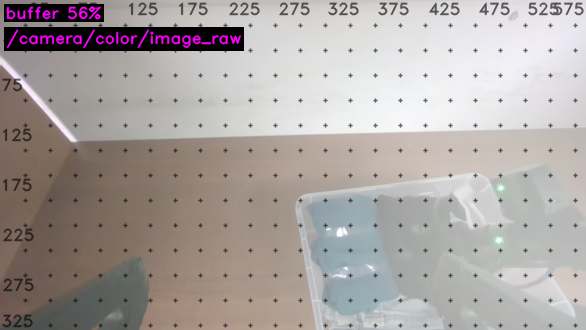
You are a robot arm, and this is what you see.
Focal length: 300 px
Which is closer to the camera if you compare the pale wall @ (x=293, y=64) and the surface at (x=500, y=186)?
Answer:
surface at (x=500, y=186)
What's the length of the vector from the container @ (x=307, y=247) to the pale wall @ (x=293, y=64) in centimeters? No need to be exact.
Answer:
39
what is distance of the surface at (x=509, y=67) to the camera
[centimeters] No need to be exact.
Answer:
68
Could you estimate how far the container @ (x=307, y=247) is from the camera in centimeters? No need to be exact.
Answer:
51
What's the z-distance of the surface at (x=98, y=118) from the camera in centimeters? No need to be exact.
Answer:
77
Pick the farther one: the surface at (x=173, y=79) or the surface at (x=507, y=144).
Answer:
surface at (x=507, y=144)
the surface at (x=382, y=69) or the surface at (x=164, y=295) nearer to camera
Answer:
surface at (x=164, y=295)
